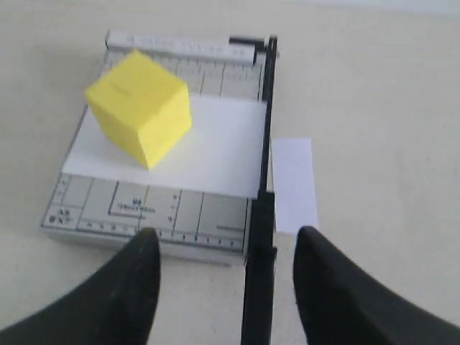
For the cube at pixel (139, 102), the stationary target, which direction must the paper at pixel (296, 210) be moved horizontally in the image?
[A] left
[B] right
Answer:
[A]
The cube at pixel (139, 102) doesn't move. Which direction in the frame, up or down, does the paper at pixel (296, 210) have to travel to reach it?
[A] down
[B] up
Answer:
[B]
